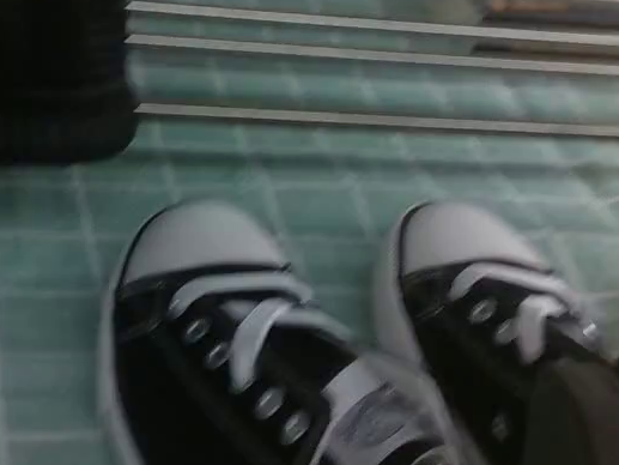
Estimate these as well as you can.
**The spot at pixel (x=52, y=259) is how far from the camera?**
~49.6 cm

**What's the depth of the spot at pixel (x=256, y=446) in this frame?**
~35.8 cm

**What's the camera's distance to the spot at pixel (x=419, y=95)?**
~72.3 cm

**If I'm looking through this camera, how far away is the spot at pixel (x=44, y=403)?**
~42.3 cm

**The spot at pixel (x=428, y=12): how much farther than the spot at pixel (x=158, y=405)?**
~42.7 cm

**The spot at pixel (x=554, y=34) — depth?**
~77.7 cm

